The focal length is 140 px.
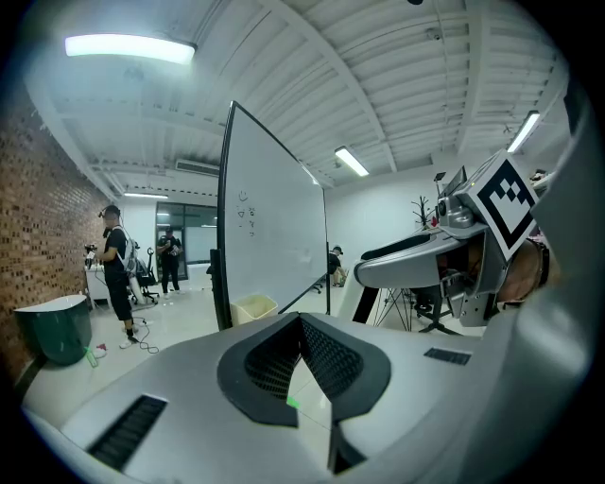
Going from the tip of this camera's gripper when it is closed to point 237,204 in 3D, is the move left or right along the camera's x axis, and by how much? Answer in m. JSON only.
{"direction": "left", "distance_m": 0.217}

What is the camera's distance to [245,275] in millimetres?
461

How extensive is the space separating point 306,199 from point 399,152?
9.734ft

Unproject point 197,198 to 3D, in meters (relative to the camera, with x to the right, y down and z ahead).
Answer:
(-3.314, -1.318, 3.912)

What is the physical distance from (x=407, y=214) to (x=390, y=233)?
655mm

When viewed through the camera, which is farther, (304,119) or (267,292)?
(304,119)

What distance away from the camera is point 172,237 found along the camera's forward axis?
2713 millimetres

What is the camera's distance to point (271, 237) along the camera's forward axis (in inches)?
24.24

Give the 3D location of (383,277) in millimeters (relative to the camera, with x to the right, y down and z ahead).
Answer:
(76, 35, 118)

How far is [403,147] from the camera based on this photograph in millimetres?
2242

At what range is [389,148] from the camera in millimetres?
2238

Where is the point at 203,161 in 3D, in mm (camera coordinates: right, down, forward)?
(-2034, -1663, 2444)

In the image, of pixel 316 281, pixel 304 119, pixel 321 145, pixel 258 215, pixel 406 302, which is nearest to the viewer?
pixel 258 215

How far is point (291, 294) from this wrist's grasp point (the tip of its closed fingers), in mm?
681

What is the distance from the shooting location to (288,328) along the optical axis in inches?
3.56

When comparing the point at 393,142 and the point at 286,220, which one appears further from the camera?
the point at 393,142

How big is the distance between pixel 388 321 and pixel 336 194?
11.501 ft

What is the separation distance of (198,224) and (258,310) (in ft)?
15.442

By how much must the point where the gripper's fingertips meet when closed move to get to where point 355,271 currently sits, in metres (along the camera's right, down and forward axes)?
(0.050, -0.020, 0.031)

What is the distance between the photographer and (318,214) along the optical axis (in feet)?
4.141

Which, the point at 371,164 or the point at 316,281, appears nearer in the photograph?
the point at 316,281

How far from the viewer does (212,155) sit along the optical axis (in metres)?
2.325

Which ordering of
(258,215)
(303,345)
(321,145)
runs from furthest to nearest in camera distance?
1. (321,145)
2. (258,215)
3. (303,345)

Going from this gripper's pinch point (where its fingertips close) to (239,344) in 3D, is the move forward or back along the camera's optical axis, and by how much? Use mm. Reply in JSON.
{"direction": "back", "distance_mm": 51}

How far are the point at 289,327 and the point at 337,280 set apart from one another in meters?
3.456

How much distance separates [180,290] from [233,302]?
3905 millimetres

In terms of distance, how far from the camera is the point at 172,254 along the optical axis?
2662 millimetres
